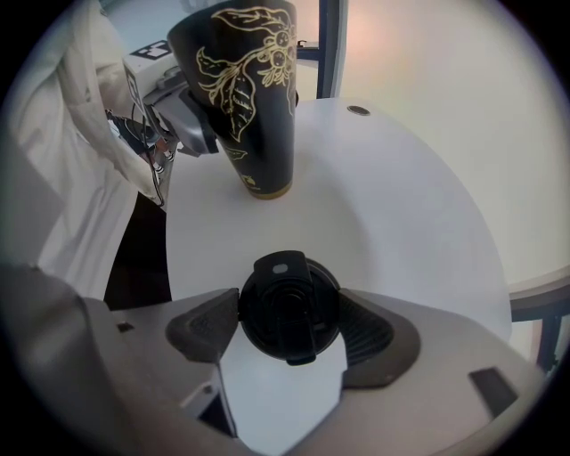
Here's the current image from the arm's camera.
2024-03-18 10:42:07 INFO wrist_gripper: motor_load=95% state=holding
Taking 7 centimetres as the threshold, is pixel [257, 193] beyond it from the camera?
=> yes
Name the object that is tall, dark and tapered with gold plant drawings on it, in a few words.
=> A black tumbler cup
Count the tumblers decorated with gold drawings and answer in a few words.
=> Just one
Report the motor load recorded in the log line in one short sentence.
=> The motor load is 95%.
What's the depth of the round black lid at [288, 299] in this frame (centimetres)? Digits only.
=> 7.5
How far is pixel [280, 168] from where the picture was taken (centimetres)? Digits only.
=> 14.4
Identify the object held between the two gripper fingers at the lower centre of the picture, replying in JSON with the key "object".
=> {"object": "round black lid"}
